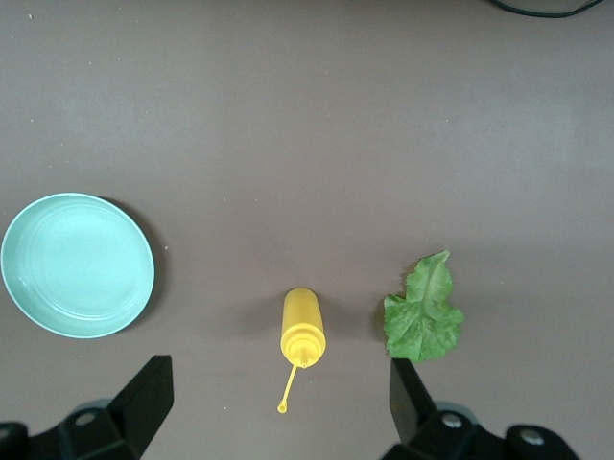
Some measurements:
Hey, is the green lettuce leaf within 20 centimetres of your fingertips right now? -> no
The yellow squeeze bottle: how far in front of the fingers, along the direction the hand points (centimeters)? -> approximately 21.2 centimetres
